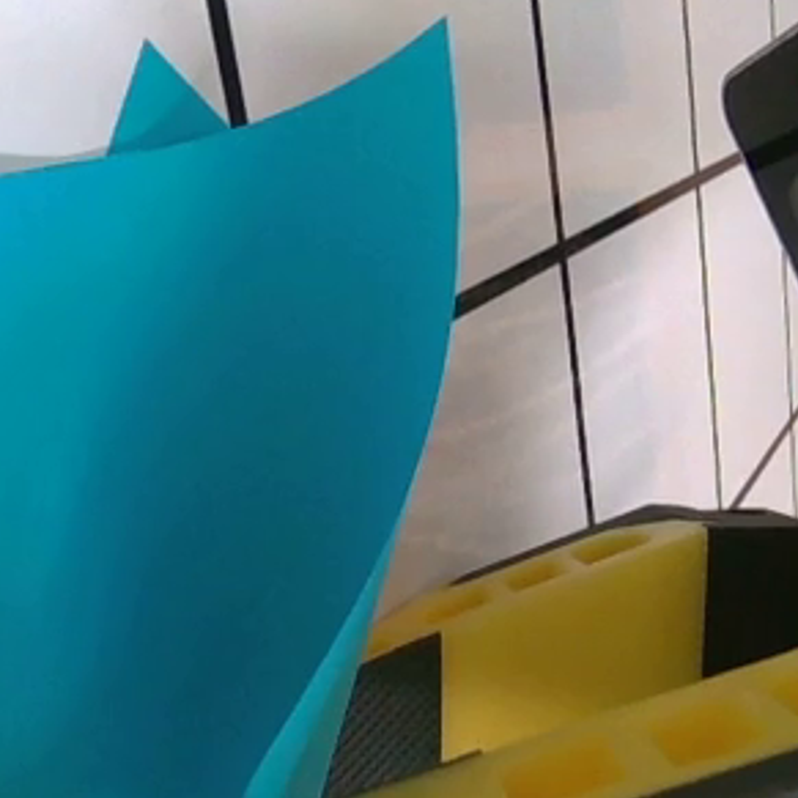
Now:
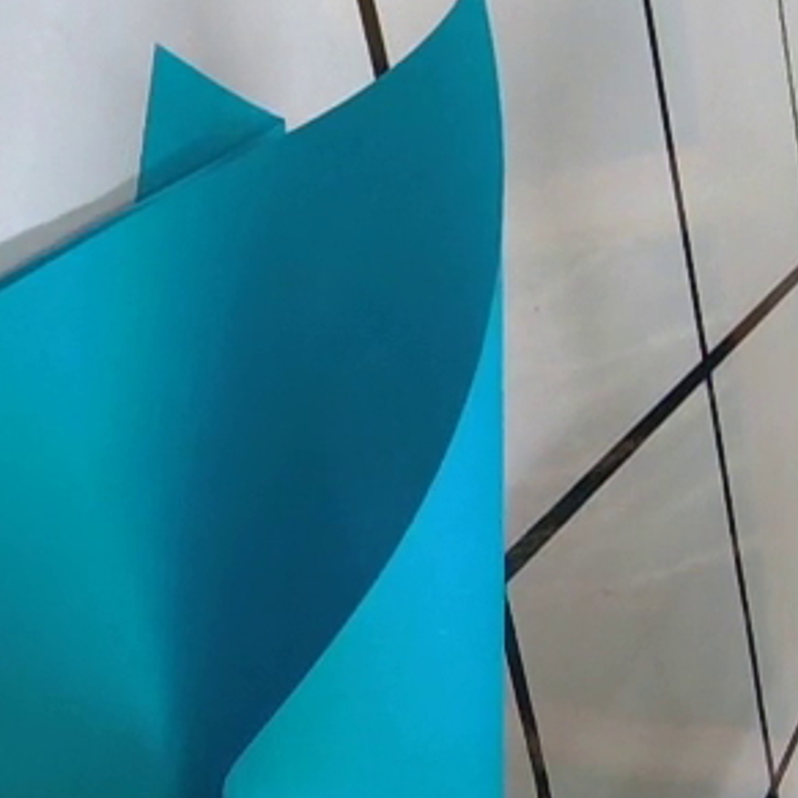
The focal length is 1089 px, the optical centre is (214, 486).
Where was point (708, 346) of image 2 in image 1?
[566, 234]
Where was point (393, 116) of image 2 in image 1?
moved
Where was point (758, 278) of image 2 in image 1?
[629, 181]
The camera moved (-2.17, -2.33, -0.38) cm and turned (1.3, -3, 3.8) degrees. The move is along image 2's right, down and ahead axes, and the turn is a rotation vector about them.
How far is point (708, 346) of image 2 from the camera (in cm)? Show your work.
In image 1: (566, 234)
Lens distortion: small
Without the rotation = (566, 234) rotated by (-1.3, 3, -3.8) degrees = (611, 231)
Disparity in y = 231 − 346 = -115 px
Pixels from centre = 231 − 486 = -255 px
Depth = (focal length × move down − pixels from centre × move ahead) ÷ disparity = (1089 × (-2.33) − (-255) × (-0.38)) ÷ (-115) = (-2537.37 − 96.9) ÷ (-115) = -2634.27 ÷ (-115) = 22.9 cm
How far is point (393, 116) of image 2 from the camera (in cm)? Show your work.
In image 1: it moved, so can't triangulate
Depth ≈ 10.6 cm
